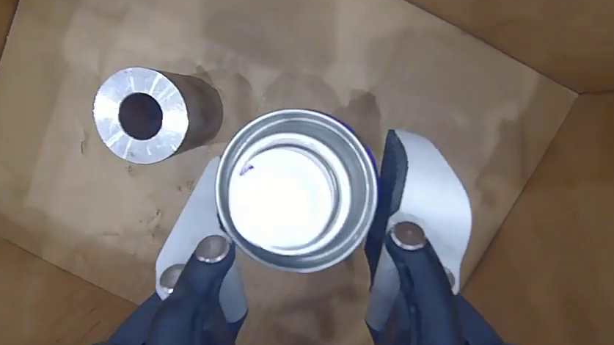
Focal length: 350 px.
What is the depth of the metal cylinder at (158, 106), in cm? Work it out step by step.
True size: about 3.8 cm
Edge pixels: (149, 163), (164, 73)
Apparent size = sqrt((164 - 149)^2 + (163 - 73)^2) = 91 px
Distance = focal length * true size / apparent size = 350 * 3.8 / 91 = 14.6 cm
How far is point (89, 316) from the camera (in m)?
0.190
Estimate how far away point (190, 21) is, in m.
0.189
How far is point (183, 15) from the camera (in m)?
0.189
